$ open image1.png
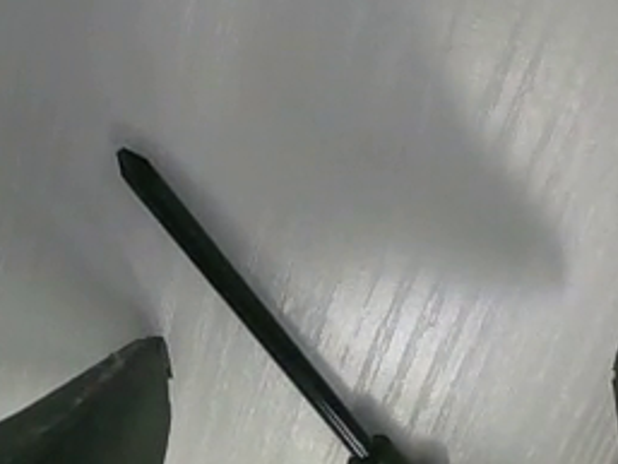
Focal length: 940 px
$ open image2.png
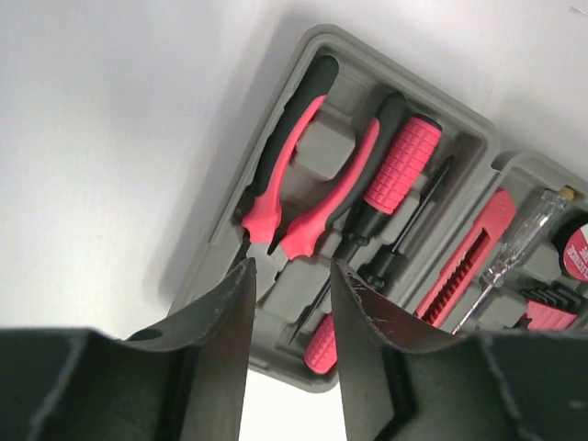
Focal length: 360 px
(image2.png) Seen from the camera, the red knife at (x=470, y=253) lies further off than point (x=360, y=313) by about 167 mm.
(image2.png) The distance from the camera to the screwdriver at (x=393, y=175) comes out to 227 mm.
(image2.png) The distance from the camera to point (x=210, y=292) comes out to 104 mm.
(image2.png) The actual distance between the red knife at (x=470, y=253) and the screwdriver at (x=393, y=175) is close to 88 mm.
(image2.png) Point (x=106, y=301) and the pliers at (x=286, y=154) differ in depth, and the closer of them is the pliers at (x=286, y=154).
